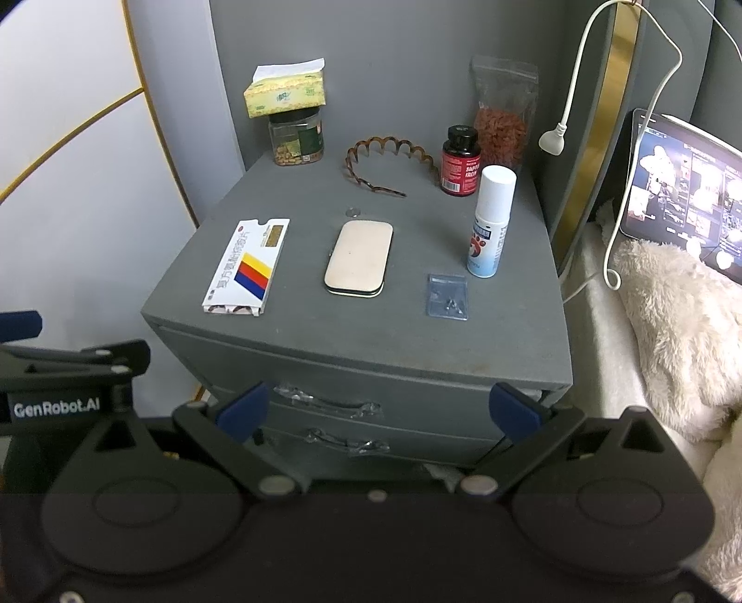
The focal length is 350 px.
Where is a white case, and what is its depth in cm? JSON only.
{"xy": [356, 269], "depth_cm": 38.3}
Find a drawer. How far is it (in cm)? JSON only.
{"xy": [421, 405], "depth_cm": 37.7}
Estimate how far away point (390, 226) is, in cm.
42.5
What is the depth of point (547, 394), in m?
0.316
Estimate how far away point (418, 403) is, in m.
0.372
